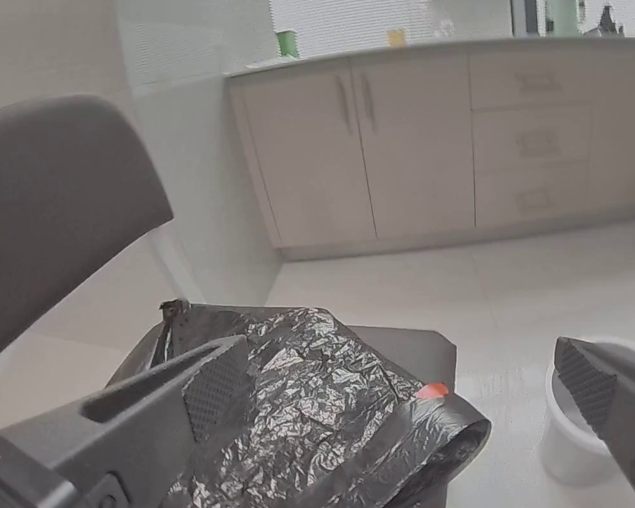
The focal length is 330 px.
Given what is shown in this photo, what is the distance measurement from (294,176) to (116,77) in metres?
0.68

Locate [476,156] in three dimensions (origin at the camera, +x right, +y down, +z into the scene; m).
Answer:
(0.528, -0.317, 0.984)

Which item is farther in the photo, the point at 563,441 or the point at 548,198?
the point at 548,198

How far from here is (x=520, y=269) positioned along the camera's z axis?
1.04 metres

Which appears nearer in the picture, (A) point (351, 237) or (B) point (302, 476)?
(B) point (302, 476)

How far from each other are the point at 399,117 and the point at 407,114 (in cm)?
2.4

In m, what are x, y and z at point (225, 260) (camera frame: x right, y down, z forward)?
(-0.278, 0.022, 1.020)

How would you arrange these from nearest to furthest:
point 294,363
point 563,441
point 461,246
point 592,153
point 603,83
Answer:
point 294,363
point 563,441
point 603,83
point 592,153
point 461,246

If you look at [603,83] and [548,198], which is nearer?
[603,83]

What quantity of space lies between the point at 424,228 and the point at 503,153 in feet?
1.31

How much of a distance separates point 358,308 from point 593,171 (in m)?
0.99

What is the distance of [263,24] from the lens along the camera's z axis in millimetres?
1235

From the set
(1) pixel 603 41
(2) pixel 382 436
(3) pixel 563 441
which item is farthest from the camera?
(1) pixel 603 41

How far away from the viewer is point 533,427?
2.017 ft

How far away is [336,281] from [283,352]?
0.92 metres

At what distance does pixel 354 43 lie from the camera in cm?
128.5

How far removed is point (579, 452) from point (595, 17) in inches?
67.12

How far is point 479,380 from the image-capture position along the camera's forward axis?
0.77m

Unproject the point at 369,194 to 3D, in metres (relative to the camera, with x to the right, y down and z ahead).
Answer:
(0.183, -0.208, 1.149)

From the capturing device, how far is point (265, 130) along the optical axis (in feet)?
3.58

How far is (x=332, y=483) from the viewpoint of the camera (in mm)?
258

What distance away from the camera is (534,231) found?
114.6cm

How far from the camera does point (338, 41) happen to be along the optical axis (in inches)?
51.08
